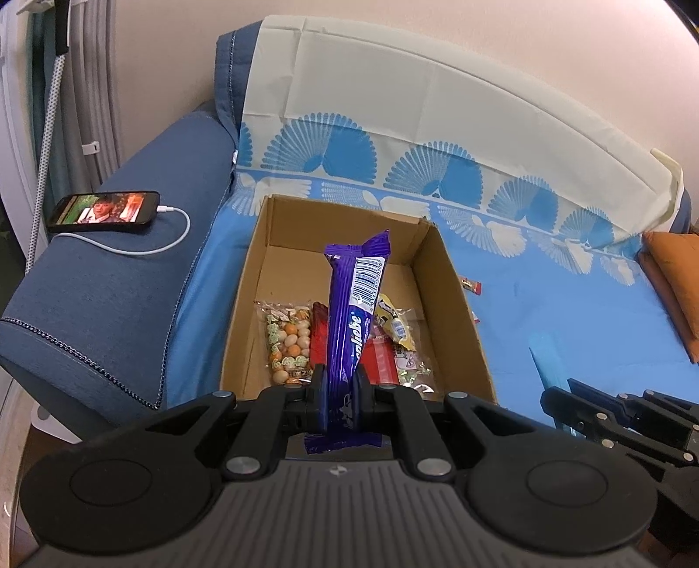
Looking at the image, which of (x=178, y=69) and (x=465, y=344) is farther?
(x=178, y=69)

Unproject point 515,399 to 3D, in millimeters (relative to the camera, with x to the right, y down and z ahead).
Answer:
(287, 178, 461)

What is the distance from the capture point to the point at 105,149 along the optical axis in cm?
73.5

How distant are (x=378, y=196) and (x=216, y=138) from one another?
41.0 centimetres

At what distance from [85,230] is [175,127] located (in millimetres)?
391

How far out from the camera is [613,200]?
0.78 m

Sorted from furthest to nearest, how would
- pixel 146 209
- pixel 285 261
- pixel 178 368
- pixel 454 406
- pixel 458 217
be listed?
1. pixel 458 217
2. pixel 285 261
3. pixel 178 368
4. pixel 146 209
5. pixel 454 406

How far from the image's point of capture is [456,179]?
76.9cm

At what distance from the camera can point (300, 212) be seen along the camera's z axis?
0.51 m

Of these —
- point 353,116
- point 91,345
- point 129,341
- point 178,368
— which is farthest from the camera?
point 353,116

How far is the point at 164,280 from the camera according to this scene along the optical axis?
367mm

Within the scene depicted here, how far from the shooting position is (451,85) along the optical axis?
2.052 ft

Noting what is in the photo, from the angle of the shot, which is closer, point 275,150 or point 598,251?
point 275,150

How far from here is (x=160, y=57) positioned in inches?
25.61

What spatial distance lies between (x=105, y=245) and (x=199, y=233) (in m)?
0.19

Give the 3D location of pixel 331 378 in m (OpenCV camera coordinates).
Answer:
(-0.004, 0.037, 0.138)

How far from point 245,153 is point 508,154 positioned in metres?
0.67

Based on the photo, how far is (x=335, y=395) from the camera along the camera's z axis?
0.442ft

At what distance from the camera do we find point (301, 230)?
0.53m

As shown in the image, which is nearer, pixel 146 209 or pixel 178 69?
pixel 146 209

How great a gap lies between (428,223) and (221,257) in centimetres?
36.4

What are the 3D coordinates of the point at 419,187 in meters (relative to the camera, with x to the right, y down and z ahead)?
(0.199, -0.264, 0.781)

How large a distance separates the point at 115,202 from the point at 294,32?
0.53 metres
